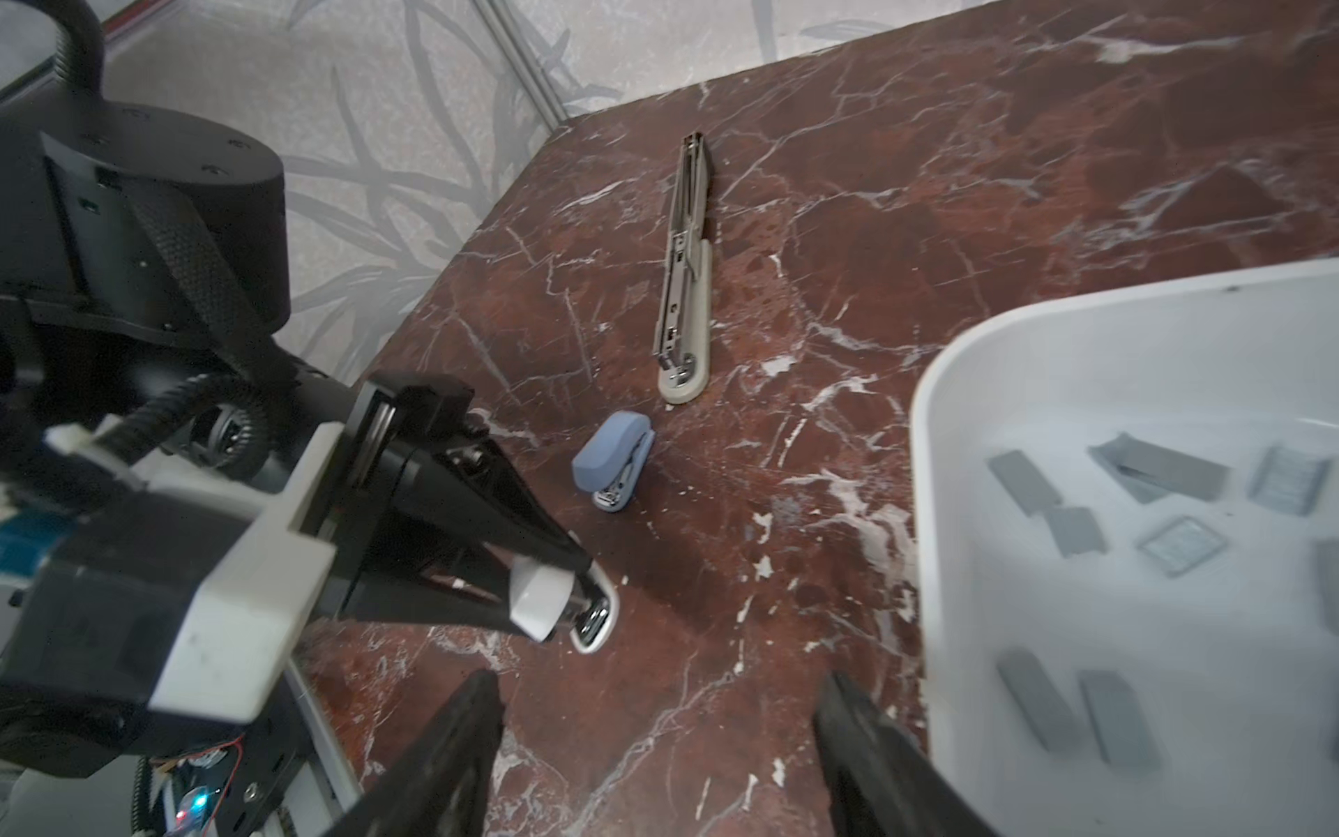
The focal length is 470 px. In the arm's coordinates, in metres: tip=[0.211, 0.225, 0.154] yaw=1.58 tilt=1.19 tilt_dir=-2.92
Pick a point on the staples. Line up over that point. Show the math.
Staples: at (1159, 471)
Where the gripper would land: (812, 756)
Gap right in the image ≈ 0.154 m
Gap up in the image ≈ 0.078 m
Image right, in the arm's axes = (cos(yaw), sin(yaw)) = (cos(1.58), sin(1.58)) = (-0.009, 1.000)
Image up, in the arm's axes = (-sin(yaw), cos(yaw)) = (-1.000, -0.009)
Move = gap right × image right + gap up × image up = 0.154 × (-0.009, 1.000) + 0.078 × (-1.000, -0.009) = (-0.079, 0.153) m
Goal = tip + move = (0.211, 0.225) + (-0.079, 0.153) = (0.132, 0.378) m
Distance to move = √((-0.079)² + 0.153²) = 0.172 m
Lined up already (within 0.02 m)? 0.172 ≥ 0.02, so no
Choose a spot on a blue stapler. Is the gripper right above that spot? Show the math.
Blue stapler: at (612, 460)
Where the gripper would land: (812, 756)
Gap right in the image ≈ -0.082 m
Gap up in the image ≈ 0.145 m
Image right, in the arm's axes = (cos(yaw), sin(yaw)) = (cos(1.58), sin(1.58)) = (-0.009, 1.000)
Image up, in the arm's axes = (-sin(yaw), cos(yaw)) = (-1.000, -0.009)
Move = gap right × image right + gap up × image up = -0.082 × (-0.009, 1.000) + 0.145 × (-1.000, -0.009) = (-0.144, -0.083) m
Goal = tip + move = (0.211, 0.225) + (-0.144, -0.083) = (0.067, 0.142) m
Distance to move = √((-0.144)² + (-0.083)²) = 0.166 m
Lined up (within 0.02 m)? 0.166 ≥ 0.02, so no
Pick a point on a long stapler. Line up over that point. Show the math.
Long stapler: at (681, 291)
Where the gripper would land: (812, 756)
Gap right in the image ≈ -0.027 m
Gap up in the image ≈ 0.263 m
Image right, in the arm's axes = (cos(yaw), sin(yaw)) = (cos(1.58), sin(1.58)) = (-0.009, 1.000)
Image up, in the arm's axes = (-sin(yaw), cos(yaw)) = (-1.000, -0.009)
Move = gap right × image right + gap up × image up = -0.027 × (-0.009, 1.000) + 0.263 × (-1.000, -0.009) = (-0.263, -0.029) m
Goal = tip + move = (0.211, 0.225) + (-0.263, -0.029) = (-0.052, 0.196) m
Distance to move = √((-0.263)² + (-0.029)²) = 0.265 m
Lined up already (within 0.02 m)? 0.265 ≥ 0.02, so no
